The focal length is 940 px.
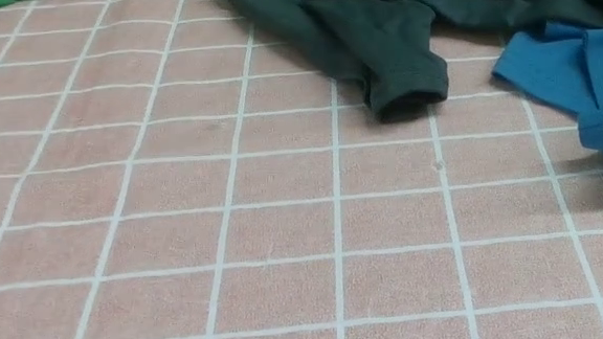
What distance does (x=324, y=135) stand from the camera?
1.496 ft

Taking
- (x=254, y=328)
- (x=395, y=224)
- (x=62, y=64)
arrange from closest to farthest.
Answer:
(x=254, y=328), (x=395, y=224), (x=62, y=64)

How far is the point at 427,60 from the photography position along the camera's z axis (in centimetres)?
47.1

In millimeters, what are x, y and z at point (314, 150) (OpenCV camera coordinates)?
(6, -9, 446)

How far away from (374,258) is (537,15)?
197 mm

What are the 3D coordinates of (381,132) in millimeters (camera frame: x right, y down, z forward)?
(38, -18, 452)

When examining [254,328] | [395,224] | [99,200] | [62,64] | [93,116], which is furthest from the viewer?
[62,64]

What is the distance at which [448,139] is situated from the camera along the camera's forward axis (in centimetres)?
44.0

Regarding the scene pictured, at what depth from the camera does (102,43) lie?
566mm

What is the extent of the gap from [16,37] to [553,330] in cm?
38.7

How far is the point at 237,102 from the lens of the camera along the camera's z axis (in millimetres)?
492

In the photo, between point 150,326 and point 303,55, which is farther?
point 303,55

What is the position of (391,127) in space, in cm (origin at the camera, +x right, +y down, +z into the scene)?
(4.3, -2.0, 45.4)

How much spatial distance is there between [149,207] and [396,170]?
0.109 meters

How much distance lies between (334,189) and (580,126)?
4.51 inches

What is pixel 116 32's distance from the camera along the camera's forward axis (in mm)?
575

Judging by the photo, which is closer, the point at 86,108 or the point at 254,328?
the point at 254,328

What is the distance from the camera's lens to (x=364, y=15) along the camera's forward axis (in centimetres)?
51.0

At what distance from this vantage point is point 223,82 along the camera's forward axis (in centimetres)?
51.1

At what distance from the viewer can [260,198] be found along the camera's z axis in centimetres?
41.9

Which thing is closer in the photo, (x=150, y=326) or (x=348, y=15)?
(x=150, y=326)

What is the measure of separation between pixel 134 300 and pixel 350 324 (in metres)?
0.085

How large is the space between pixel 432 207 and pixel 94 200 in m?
0.150
